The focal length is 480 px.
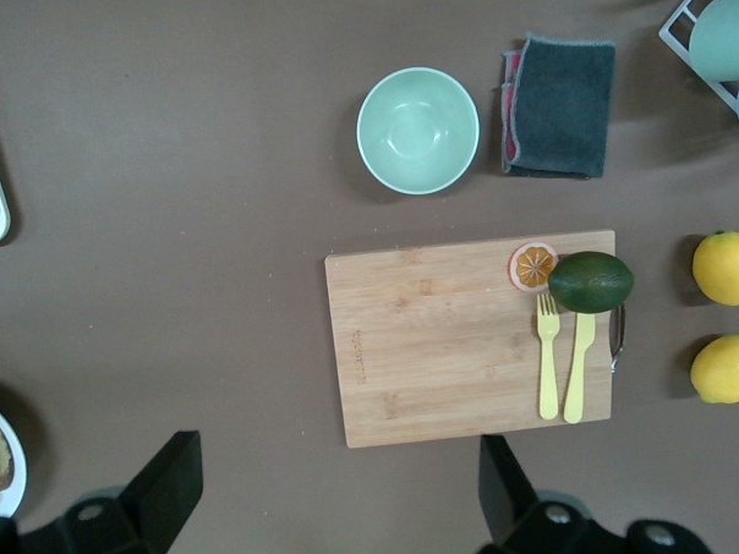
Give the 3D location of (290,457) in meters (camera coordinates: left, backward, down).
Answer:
(0.098, -0.594, 0.227)

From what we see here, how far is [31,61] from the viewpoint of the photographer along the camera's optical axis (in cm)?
48.5

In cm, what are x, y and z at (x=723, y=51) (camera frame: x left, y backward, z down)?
(-32.6, -42.6, -20.8)

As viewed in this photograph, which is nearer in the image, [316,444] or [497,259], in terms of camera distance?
[497,259]

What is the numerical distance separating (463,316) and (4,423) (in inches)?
21.07

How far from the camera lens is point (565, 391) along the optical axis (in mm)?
564

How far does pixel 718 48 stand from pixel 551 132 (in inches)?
6.24

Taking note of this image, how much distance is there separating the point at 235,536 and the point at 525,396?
0.414 metres

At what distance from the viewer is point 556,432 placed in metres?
0.594

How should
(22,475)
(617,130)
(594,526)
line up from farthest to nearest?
(22,475)
(617,130)
(594,526)

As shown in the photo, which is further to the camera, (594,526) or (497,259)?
(497,259)

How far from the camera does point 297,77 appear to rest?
49.4 cm

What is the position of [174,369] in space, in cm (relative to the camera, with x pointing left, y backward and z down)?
(23.1, -56.4, 11.0)

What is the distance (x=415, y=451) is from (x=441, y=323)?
0.580 feet

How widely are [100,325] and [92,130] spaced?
0.219 meters

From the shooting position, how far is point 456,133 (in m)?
0.480

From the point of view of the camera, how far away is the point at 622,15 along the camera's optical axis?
1.599ft

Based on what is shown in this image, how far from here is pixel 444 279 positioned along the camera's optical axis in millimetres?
532

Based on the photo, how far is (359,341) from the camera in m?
0.547

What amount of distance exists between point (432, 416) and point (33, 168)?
1.725 feet

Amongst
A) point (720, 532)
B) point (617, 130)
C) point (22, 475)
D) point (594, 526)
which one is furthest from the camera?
point (720, 532)

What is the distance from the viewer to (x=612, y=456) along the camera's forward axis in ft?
1.985

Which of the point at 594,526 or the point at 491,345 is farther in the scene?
the point at 491,345
